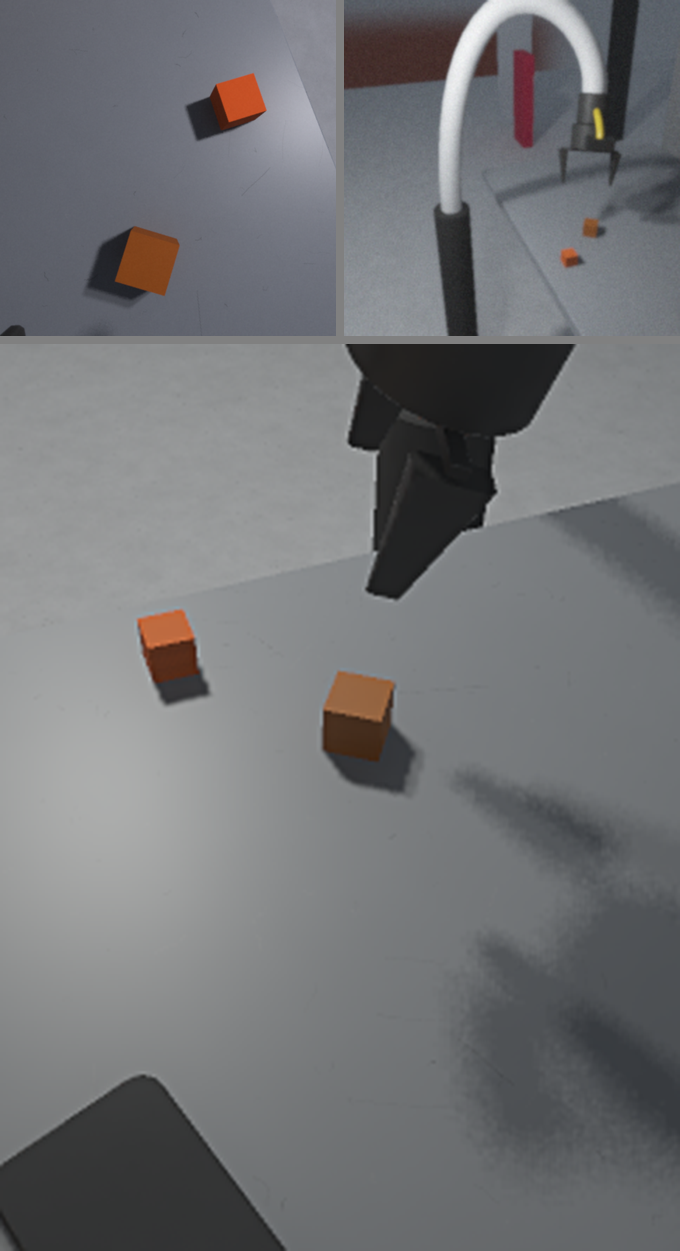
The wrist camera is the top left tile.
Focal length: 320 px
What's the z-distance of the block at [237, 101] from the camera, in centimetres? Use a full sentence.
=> Relative to the camera, the block at [237, 101] sits at a depth of 20.9 centimetres.
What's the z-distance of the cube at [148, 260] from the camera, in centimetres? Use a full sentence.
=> Relative to the camera, the cube at [148, 260] sits at a depth of 19.5 centimetres.
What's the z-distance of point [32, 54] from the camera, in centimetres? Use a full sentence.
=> Relative to the camera, point [32, 54] sits at a depth of 23.6 centimetres.
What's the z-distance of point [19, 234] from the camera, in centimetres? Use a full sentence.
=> Relative to the camera, point [19, 234] sits at a depth of 22.4 centimetres.
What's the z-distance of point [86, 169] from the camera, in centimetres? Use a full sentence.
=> Relative to the camera, point [86, 169] sits at a depth of 23.0 centimetres.
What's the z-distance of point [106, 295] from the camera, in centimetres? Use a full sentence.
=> Relative to the camera, point [106, 295] sits at a depth of 22.2 centimetres.
